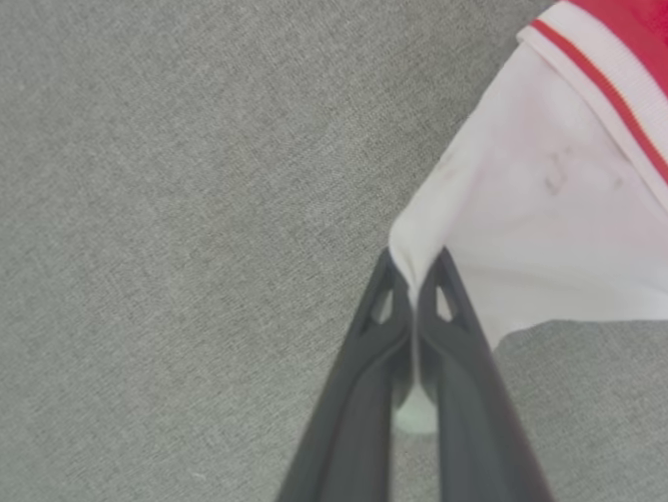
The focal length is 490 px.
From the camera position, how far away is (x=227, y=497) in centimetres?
22.2

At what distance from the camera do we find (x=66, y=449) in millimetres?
250

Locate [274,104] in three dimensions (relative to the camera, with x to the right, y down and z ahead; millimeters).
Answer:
(-22, -56, 192)

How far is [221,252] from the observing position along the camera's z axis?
207mm

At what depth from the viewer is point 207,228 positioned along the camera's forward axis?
20.8 centimetres

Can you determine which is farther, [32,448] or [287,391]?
[32,448]

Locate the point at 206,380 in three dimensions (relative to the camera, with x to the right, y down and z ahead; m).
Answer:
(-0.051, 0.052, 0.217)

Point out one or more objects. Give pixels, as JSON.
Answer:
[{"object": "white sleeve", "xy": [540, 218]}]

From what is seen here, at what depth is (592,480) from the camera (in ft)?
0.55

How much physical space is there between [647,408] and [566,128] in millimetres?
104

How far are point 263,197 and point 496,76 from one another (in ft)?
0.33

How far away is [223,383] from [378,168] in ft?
0.36

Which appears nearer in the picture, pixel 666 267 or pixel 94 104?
pixel 666 267

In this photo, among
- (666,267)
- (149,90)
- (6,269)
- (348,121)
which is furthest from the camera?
(6,269)

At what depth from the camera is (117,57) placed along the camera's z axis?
218 mm

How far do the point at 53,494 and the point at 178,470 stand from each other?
7.3cm

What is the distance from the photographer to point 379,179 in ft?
0.59

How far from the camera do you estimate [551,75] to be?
0.14 metres
